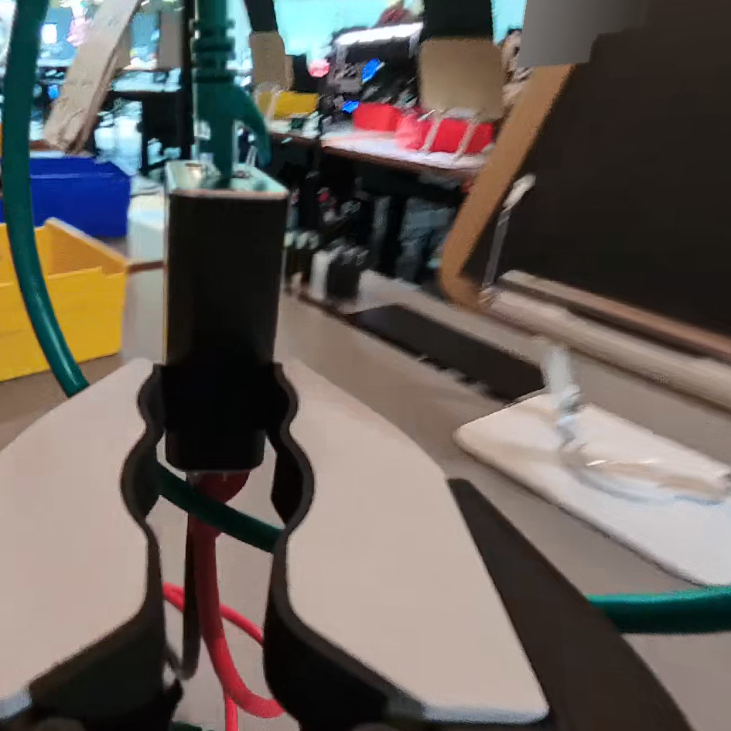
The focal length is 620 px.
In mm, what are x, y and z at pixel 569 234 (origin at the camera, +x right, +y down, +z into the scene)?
(136, -92, 501)

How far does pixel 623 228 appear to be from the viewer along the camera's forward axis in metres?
0.480

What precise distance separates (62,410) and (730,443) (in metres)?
0.679

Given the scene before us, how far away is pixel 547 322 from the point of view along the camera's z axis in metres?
0.485

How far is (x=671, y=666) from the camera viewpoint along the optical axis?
40.0cm

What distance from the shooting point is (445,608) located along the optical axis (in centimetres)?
7.8

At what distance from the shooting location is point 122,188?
98.9cm

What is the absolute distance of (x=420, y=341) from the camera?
2.579 feet

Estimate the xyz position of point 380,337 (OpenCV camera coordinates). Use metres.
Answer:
(0.008, -0.033, 0.786)

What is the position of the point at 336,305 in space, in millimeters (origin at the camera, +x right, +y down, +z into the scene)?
(-49, -81, 866)

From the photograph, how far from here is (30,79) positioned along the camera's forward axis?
4.52 inches

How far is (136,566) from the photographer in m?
0.073

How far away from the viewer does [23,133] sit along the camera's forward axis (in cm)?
11.8
